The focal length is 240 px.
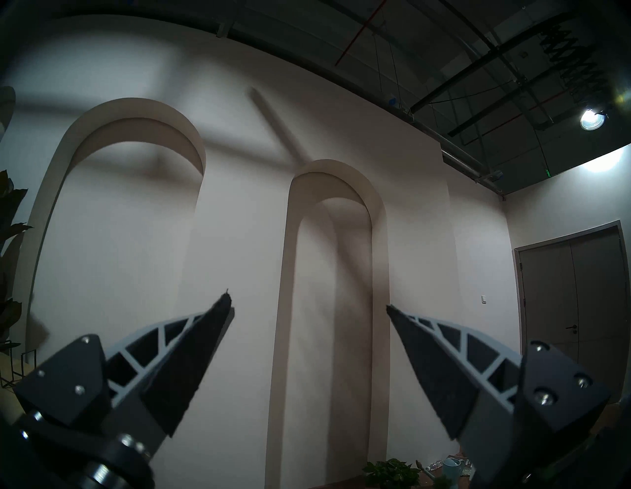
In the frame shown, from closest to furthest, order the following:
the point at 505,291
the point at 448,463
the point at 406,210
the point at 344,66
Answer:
the point at 448,463 → the point at 406,210 → the point at 505,291 → the point at 344,66

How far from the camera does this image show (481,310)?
8.041 ft

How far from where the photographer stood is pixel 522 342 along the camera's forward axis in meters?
2.75

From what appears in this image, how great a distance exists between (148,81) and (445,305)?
261.1cm

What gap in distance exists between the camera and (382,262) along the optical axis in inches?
68.83

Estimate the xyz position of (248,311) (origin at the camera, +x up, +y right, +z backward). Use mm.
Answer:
(-339, -318, -1190)

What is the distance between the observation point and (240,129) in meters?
1.42

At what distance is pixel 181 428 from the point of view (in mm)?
911

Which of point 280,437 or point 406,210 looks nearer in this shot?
point 280,437

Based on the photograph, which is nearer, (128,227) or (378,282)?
(128,227)

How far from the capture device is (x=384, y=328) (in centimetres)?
159.3

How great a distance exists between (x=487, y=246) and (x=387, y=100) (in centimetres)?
216.3

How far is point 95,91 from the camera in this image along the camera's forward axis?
3.454 ft

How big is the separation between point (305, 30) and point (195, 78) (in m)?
2.61

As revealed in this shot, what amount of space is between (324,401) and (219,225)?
48.64 inches

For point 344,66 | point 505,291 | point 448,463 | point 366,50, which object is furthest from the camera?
point 344,66

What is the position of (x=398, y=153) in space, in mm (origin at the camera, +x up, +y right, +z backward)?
(808, 768, -2077)

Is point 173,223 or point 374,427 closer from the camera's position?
point 173,223

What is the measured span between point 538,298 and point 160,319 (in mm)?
4101

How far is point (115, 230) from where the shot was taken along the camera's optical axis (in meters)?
1.15

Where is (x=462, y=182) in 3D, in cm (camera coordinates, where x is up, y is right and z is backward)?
(80.5, 196.0, -294.7)

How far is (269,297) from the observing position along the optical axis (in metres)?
1.25

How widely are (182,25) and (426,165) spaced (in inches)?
94.16
